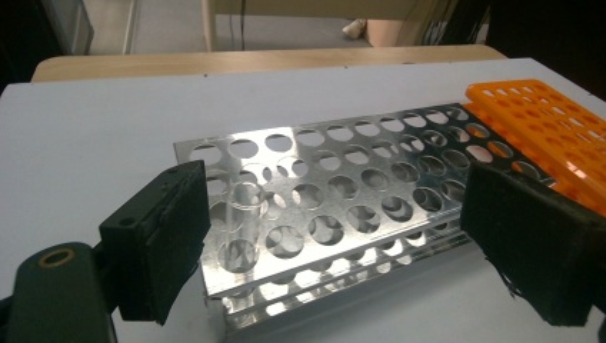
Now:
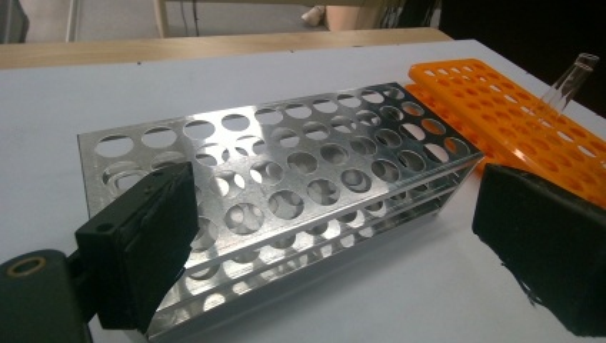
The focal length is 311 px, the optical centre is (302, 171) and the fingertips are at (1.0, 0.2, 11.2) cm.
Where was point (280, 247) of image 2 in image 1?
[319, 270]
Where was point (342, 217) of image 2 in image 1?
[380, 245]
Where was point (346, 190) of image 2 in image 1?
[386, 218]
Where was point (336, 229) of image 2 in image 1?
[373, 256]
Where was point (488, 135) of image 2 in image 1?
[552, 158]
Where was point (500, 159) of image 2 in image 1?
[565, 183]
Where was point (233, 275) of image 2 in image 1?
[269, 296]
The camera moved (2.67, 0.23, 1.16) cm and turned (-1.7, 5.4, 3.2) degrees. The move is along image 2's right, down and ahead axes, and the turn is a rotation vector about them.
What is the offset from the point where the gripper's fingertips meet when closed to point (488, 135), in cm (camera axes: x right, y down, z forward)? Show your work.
Match in image 1: (552, 158)
Lens distortion: small, but the shift is too small to rely on once the turn is undone
Depth by eye ≈ 29.5 cm
Right of the camera = (x - centre x) * depth / focal length = (488 - 302) * 29.5 / 311 = 17.6 cm
Down from the camera = (y - centre y) * depth / focal length = (135 - 171) * 29.5 / 311 = -3.4 cm
From the fingertips = (right, down, depth) - fingertips = (17.6, -3.4, 29.5) - (1.0, 0.2, 11.2) = (16.6, -3.6, 18.3) cm
Between the fingers? no
